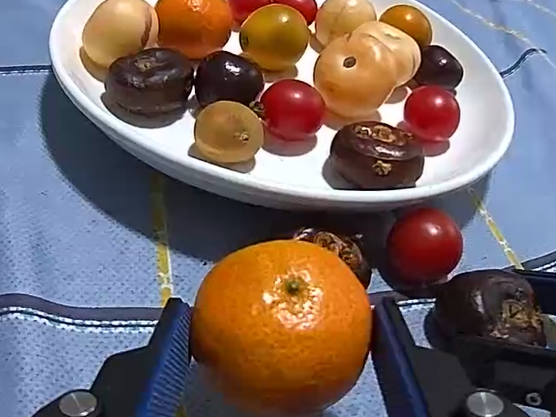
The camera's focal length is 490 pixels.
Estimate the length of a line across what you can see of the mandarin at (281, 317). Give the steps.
Physical size ≈ 4.3 cm
Edges: (281, 239), (281, 415)
Size in the image = 415 − 239 = 176 px
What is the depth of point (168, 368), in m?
0.093
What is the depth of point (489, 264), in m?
0.208
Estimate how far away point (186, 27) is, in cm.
24.4
